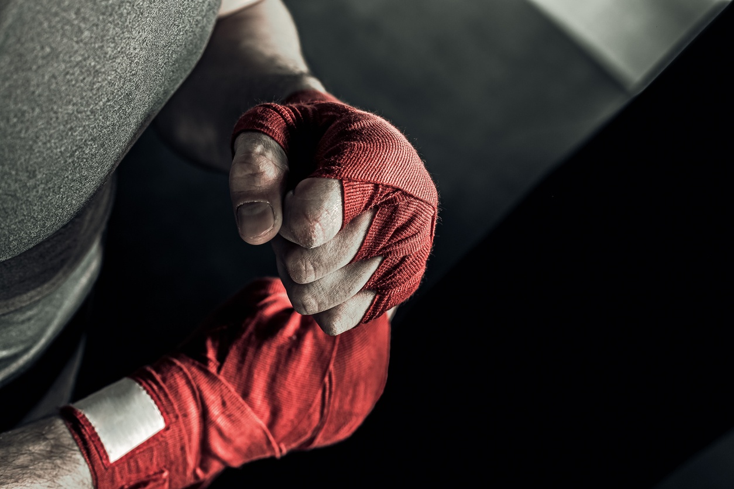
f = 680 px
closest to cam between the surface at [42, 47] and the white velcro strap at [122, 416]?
the surface at [42, 47]
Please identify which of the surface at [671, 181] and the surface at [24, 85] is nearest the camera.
the surface at [24, 85]
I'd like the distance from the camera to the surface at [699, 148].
roughly 36 cm
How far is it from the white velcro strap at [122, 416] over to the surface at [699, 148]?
roughly 37 cm
